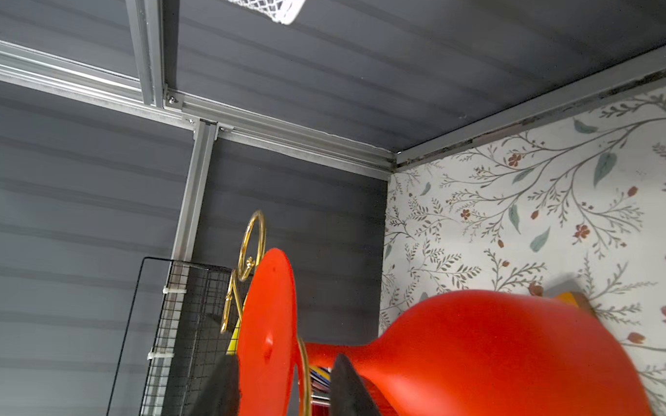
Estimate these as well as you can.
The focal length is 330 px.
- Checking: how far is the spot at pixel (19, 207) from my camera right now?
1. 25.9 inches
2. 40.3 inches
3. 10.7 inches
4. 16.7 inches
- 4. 16.7 inches
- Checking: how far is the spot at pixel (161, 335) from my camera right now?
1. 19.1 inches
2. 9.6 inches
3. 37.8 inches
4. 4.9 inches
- 1. 19.1 inches
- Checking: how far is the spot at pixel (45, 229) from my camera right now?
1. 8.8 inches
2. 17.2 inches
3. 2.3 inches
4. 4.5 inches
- 2. 17.2 inches
